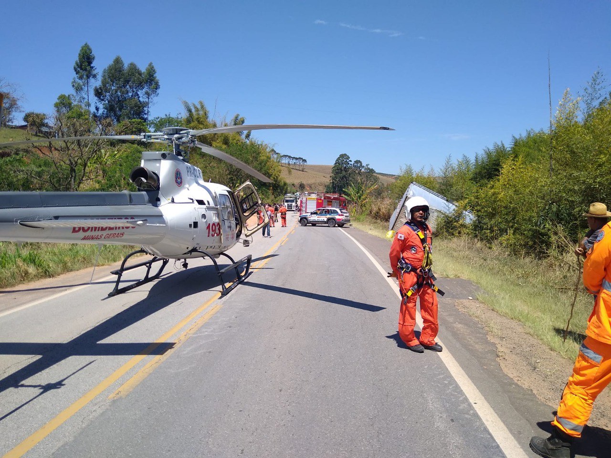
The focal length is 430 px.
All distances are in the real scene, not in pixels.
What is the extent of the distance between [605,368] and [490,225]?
1607 cm

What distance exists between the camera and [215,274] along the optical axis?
36.2 feet

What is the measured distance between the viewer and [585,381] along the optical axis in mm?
3256

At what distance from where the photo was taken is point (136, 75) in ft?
236

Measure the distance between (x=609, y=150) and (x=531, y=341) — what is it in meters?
8.25

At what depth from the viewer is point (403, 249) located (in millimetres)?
5621

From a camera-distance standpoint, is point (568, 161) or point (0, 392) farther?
point (568, 161)

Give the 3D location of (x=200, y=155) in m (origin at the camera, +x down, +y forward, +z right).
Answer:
(-6.25, 36.16, -8.88)

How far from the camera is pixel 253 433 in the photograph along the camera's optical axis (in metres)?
3.64

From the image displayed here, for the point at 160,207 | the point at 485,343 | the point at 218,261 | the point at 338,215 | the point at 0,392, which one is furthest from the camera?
the point at 338,215

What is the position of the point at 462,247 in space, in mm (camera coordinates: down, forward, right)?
(762, 17688, 6522)

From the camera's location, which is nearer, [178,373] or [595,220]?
[595,220]

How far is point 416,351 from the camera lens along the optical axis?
5562 mm

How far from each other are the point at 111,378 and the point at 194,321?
2.17m

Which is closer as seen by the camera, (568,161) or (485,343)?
(485,343)

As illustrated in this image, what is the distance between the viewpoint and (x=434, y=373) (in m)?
4.92

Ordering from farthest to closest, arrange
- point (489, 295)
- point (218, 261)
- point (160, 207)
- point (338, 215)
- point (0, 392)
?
point (338, 215) → point (218, 261) → point (489, 295) → point (160, 207) → point (0, 392)

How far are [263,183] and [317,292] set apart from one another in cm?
4009

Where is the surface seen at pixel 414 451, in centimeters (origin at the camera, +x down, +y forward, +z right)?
(177, 339, 86)

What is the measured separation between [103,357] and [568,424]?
497 cm

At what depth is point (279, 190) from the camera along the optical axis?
61.9 metres

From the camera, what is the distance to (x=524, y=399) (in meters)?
4.33

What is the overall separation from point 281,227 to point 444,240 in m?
15.1
